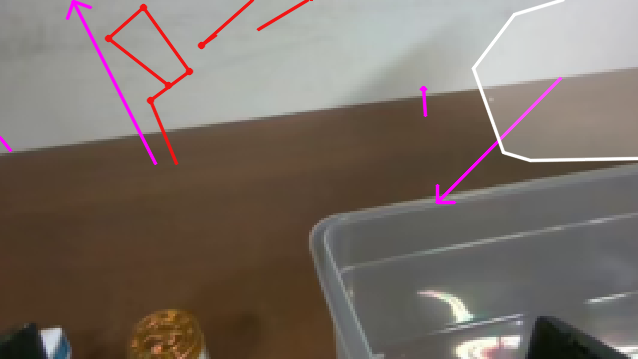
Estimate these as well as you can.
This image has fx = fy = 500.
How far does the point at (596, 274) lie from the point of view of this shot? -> 323 millimetres
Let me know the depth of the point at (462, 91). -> 678 millimetres
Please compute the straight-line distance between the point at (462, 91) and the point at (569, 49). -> 161 millimetres
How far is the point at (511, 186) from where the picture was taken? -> 280 millimetres
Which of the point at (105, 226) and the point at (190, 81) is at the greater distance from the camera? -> the point at (190, 81)
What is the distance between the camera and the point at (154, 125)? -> 598 millimetres
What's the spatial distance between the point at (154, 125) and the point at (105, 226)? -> 197 millimetres
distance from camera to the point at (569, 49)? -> 689 millimetres
